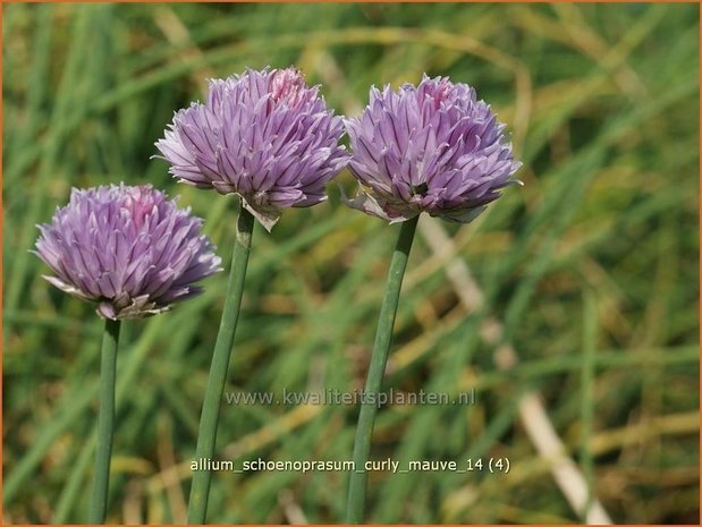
Find the distance between the green stem at pixel column 219, row 367 and the camera.

About 28.0cm.

Please report the distance between the lens and the surface at column 416, row 175.

Looks like 28.4cm.

How far is the surface at column 457, row 211 away from the green stem at pixel column 219, row 367?

~5.1cm

